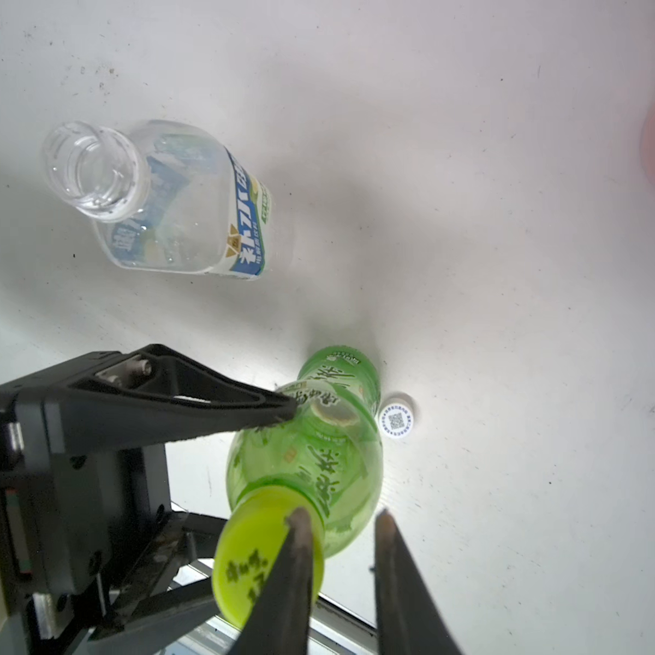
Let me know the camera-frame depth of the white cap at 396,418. 0.312 meters.
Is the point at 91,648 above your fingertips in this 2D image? No.
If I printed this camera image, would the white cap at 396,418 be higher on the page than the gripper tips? Yes.
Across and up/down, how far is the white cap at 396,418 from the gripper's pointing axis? Right 0.049 meters and down 0.117 meters.
